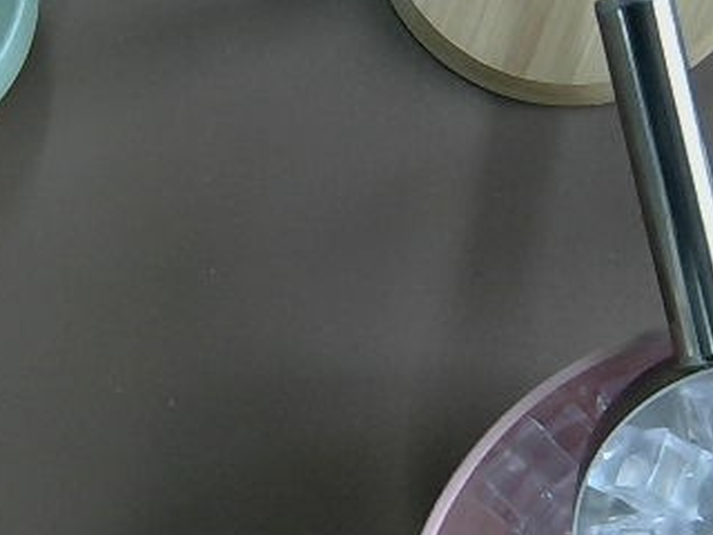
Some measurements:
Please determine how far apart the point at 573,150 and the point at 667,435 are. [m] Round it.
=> About 0.14m.
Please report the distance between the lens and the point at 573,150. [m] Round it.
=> About 0.39m.
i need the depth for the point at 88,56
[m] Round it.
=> About 0.40m.
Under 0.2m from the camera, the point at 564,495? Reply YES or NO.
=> NO.
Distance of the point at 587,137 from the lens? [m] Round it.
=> About 0.39m.
